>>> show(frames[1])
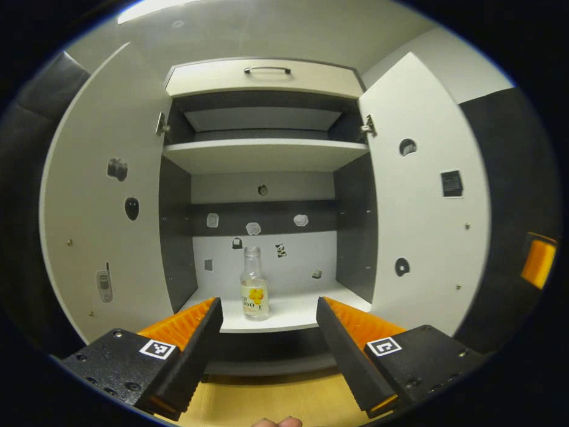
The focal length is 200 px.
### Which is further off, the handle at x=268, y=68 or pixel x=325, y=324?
handle at x=268, y=68

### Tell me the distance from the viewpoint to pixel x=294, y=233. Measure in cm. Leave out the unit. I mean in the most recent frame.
64.0

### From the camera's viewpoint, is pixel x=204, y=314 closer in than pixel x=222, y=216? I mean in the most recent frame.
yes

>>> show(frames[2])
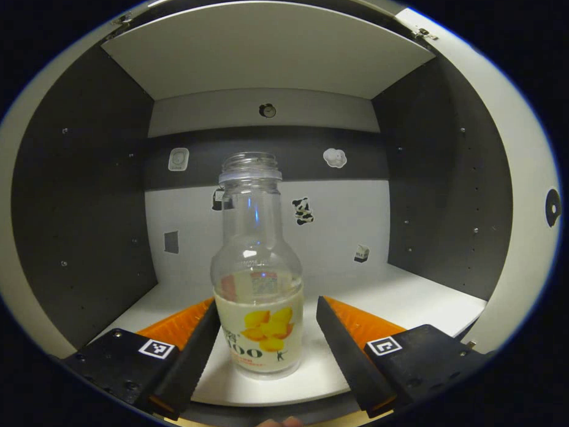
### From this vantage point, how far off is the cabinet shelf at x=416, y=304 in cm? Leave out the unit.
20.5

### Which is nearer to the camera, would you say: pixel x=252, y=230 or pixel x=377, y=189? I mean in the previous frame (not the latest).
pixel x=377, y=189

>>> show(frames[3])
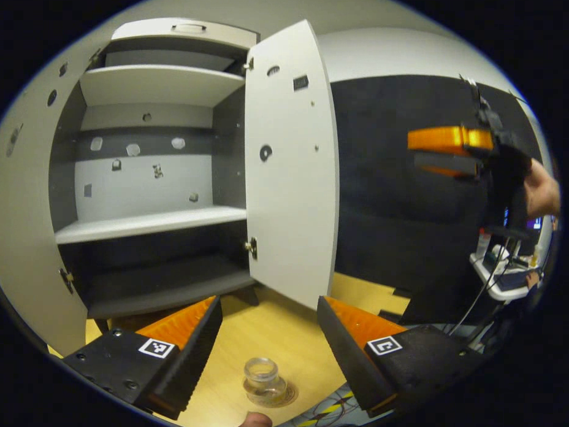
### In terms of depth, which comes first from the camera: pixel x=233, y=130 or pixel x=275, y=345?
pixel x=275, y=345

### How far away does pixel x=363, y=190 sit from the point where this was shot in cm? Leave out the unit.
105.1

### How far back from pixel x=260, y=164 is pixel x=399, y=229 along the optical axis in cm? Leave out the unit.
67.2

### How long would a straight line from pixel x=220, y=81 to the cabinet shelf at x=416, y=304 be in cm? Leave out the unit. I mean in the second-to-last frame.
53.9

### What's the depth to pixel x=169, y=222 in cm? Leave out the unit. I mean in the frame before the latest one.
30.3

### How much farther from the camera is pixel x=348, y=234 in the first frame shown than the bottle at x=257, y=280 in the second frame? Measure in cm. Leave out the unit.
47.4

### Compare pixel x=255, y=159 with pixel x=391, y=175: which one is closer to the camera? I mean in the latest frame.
pixel x=255, y=159

